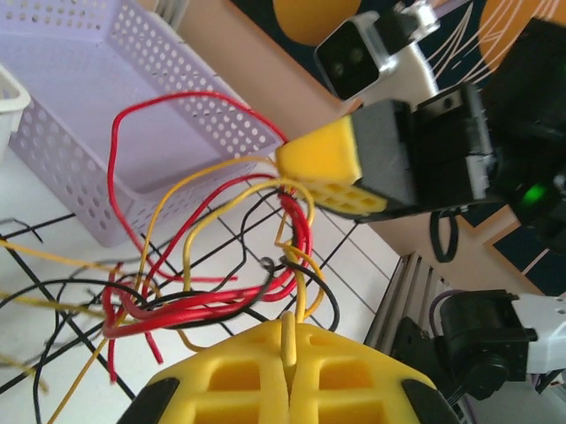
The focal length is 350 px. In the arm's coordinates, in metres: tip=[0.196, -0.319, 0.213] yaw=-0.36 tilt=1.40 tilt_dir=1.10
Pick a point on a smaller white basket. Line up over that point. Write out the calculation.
Smaller white basket: pixel (14, 96)
Spot straight below the gripper: below the image
Gap right in the image ≈ -0.165 m
Gap up in the image ≈ 0.205 m
Image right, in the arm's axes = (cos(yaw), sin(yaw)) = (cos(-0.36), sin(-0.36)) = (0.936, -0.352)
Image up, in the arm's axes = (-sin(yaw), cos(yaw)) = (0.352, 0.936)
Move = gap right · image right + gap up · image up = -0.165 · (0.936, -0.352) + 0.205 · (0.352, 0.936) = (-0.082, 0.250) m
New position = tip + move = (0.196, -0.319) + (-0.082, 0.250) = (0.114, -0.069) m
Distance to move = √((-0.082)² + 0.250²) = 0.263 m
Lined up before moving (within 0.02 m)? 0.263 ≥ 0.02, so no
